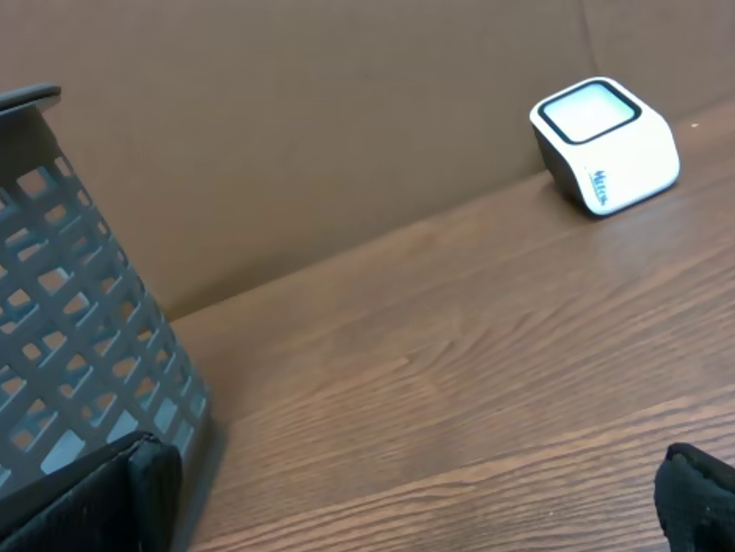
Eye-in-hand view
Q: Where does the basket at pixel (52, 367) sit, left or right, with respect to the gripper? Answer in a sentence.
A: I'm going with left.
Q: Tell me how much farther the gripper must advance to line up with the basket. Tell me briefly.
A: About 14.6 cm, forward only.
